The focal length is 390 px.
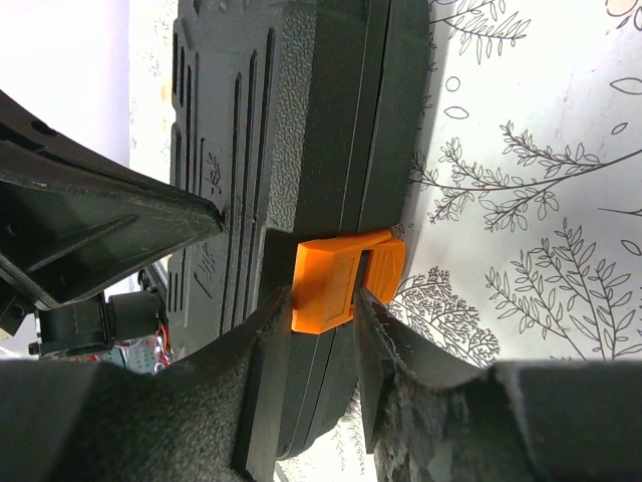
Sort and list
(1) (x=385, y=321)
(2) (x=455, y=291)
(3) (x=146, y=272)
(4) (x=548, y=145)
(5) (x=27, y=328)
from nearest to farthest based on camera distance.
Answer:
(1) (x=385, y=321) → (4) (x=548, y=145) → (2) (x=455, y=291) → (5) (x=27, y=328) → (3) (x=146, y=272)

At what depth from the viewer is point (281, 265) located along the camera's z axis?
152 mm

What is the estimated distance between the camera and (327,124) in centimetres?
13.3

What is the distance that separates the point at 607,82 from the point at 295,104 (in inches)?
3.63

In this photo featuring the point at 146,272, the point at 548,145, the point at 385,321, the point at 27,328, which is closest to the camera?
the point at 385,321

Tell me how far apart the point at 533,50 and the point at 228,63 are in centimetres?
11.2

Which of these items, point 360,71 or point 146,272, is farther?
point 146,272

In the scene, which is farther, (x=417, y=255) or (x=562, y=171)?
(x=417, y=255)

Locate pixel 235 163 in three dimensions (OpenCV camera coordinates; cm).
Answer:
(-3.8, -3.5, 16.5)

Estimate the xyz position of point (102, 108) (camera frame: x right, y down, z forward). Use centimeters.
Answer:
(-37.3, -23.0, 65.4)

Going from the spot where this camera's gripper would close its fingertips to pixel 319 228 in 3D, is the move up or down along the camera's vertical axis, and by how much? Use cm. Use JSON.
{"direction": "up", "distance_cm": 2.5}

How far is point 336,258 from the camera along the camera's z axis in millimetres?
143

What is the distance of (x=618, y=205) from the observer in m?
0.111

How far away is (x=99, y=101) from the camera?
0.649 m

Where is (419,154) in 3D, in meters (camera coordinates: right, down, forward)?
(0.041, -0.039, 0.167)

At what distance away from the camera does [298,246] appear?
0.486 feet

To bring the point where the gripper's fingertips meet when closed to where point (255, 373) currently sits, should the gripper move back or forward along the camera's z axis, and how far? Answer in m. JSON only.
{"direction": "back", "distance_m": 0.073}

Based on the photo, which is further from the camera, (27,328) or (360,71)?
(27,328)

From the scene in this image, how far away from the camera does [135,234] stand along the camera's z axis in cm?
17.4

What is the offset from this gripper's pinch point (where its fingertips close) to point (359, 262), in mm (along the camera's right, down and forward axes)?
(14, -12, 4)

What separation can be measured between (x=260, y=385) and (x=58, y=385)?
49 millimetres

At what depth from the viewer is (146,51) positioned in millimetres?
525

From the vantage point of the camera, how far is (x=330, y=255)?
0.463ft

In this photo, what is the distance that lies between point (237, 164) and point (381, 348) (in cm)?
10.8

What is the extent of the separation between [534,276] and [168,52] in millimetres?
460

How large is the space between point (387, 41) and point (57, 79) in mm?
670

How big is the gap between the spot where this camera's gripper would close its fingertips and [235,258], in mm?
48
